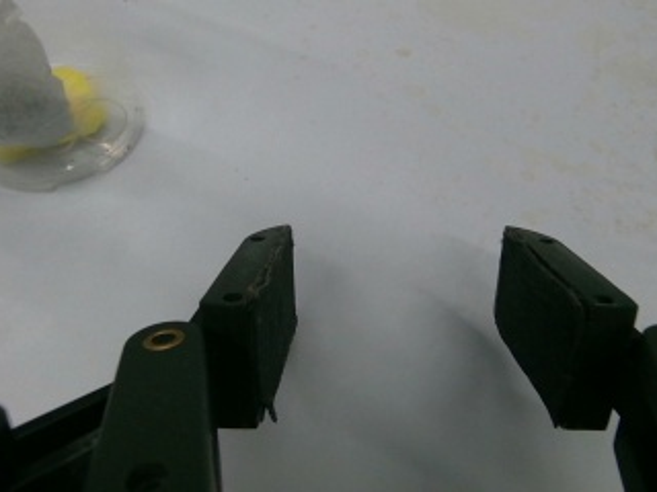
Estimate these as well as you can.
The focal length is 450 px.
Depth reading at the spot at (126, 37) in mm? Roughly is fine. Just the number. -> 167
Depth reading at the spot at (21, 37) in mm? Roughly is fine. Just the number. -> 100
Depth reading at the spot at (434, 339) in mm? Roughly is fine. Just the number. -> 110
Depth reading at the spot at (62, 310) in mm? Roughly is fine. Just the number. -> 113
Depth reading at the spot at (218, 134) in mm? Roughly is fine. Just the number. -> 143
Depth reading at the spot at (419, 269) in mm? Roughly is fine. Just the number. -> 120
